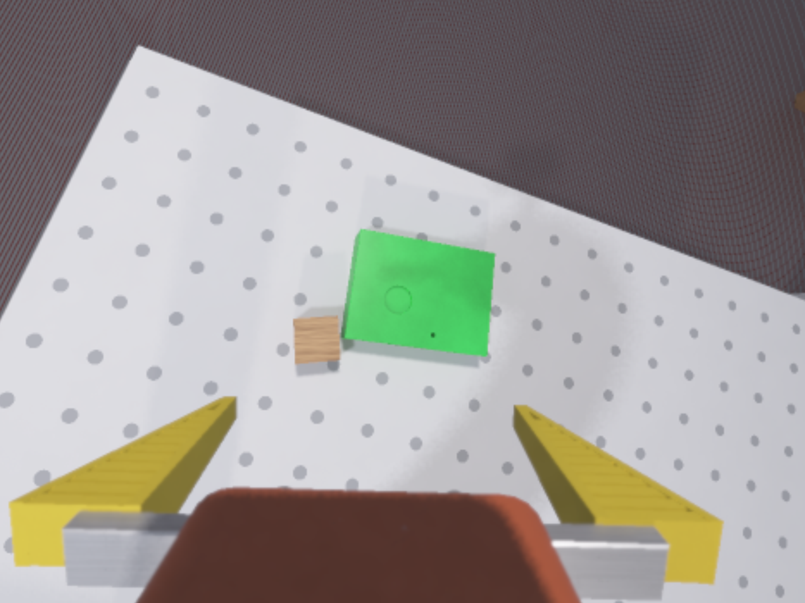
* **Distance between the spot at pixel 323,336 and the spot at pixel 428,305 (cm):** 10.9 cm
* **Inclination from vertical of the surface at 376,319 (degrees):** 90°
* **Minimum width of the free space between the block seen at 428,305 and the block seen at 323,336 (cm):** 0.5 cm
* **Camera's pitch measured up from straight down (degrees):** 15°
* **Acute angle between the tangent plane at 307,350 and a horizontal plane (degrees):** 0°
